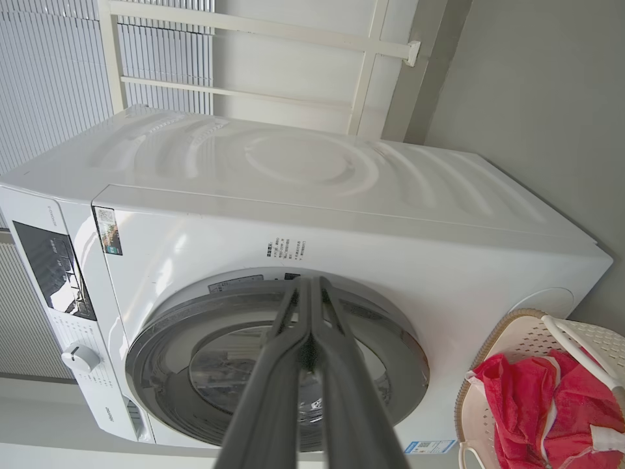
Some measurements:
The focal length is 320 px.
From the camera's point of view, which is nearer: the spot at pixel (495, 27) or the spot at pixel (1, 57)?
spot at pixel (495, 27)

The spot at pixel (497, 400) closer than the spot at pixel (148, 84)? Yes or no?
Yes

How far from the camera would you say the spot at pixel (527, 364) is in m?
0.452

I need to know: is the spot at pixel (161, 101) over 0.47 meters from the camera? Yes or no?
Yes

